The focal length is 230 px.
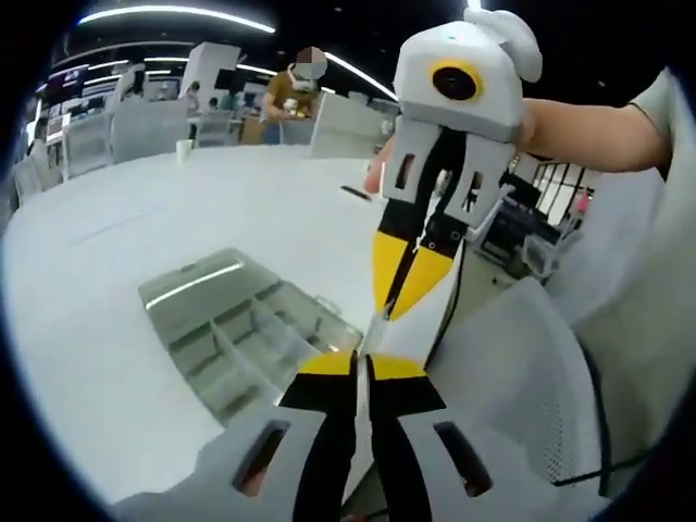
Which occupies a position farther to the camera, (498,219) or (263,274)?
(498,219)

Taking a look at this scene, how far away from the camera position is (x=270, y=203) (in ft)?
1.73

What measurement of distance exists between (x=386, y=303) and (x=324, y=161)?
1.13 meters

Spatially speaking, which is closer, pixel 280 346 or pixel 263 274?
pixel 280 346

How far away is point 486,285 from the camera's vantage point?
2326mm

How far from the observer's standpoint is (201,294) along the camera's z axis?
23.0 cm

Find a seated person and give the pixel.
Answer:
(294, 94)

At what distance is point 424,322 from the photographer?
1.110 feet

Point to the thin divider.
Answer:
[370, 332]

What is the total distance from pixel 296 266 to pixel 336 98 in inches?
42.54

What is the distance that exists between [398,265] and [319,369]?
69mm

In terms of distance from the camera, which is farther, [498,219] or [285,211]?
[498,219]

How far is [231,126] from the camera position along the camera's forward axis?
2.32m

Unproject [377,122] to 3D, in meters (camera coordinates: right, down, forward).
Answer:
(0.148, -0.980, 1.536)

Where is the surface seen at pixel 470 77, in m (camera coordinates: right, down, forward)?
(0.051, -0.080, 0.073)

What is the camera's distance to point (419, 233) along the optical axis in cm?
12.9

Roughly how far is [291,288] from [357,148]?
142.5 cm

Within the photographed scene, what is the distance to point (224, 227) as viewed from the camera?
38.5 cm

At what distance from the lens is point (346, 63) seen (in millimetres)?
3633
